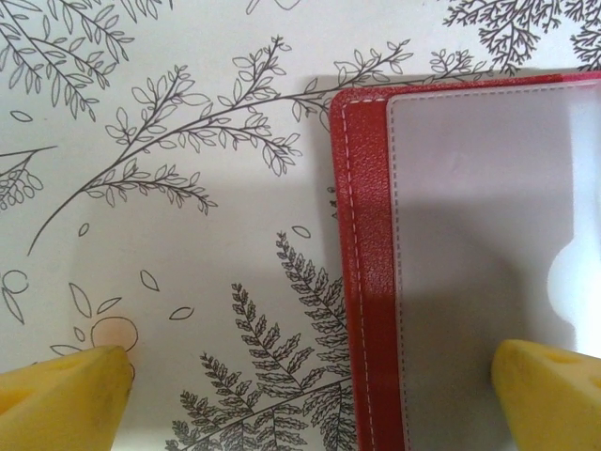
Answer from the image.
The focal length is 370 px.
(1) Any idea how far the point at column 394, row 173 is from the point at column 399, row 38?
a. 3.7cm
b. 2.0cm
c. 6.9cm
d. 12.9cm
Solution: a. 3.7cm
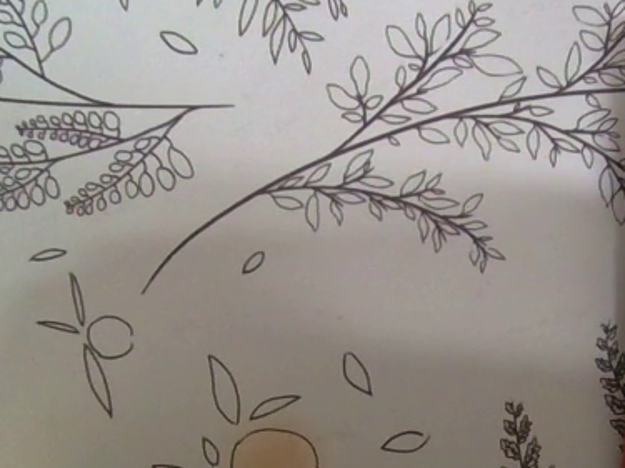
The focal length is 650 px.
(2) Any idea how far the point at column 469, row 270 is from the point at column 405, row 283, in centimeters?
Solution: 0.9cm.
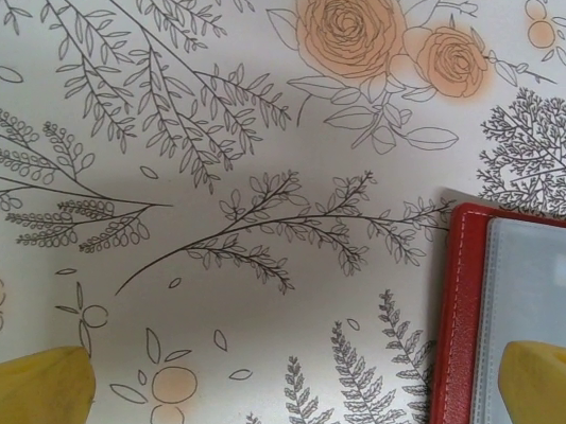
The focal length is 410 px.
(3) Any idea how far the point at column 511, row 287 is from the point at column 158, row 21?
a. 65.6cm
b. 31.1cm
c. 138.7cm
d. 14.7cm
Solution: d. 14.7cm
